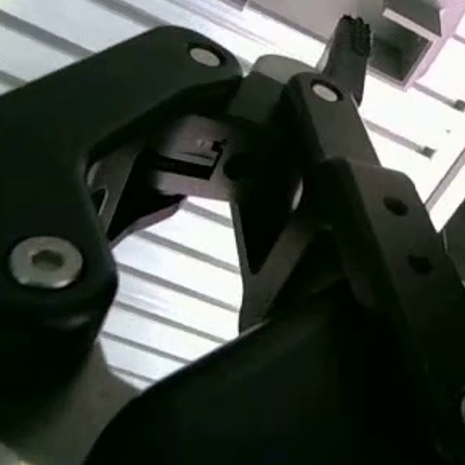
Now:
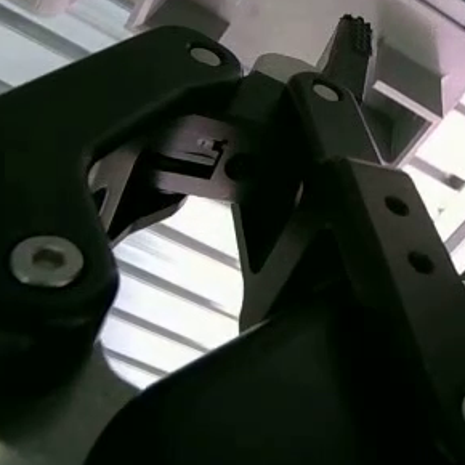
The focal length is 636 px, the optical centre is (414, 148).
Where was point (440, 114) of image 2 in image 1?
[439, 35]
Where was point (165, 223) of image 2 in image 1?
hidden
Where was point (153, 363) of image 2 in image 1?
[209, 293]
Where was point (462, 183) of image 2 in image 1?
out of view
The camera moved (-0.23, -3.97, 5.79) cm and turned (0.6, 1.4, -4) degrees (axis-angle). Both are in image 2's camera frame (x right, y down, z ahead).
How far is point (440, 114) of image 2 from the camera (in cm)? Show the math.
Same point in image 1: (439, 35)
Lens distortion: small
Without the rotation = (439, 35) rotated by (-0.6, -1.4, 4) degrees = (431, 43)
Shift in y = 43 − 114 = -71 px
Pixels from centre = 43 − 148 = -105 px
Depth = (focal length × move down − pixels from centre × move ahead) / shift = (636 × (-3.97) − (-105) × 5.79) / (-71) = (-2524.92 − (-607.95)) / (-71) = -1916.97 / (-71) = 27.0 cm
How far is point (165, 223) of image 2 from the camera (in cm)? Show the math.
Same point in image 1: hidden, so can't triangulate
Depth ≈ 35.7 cm
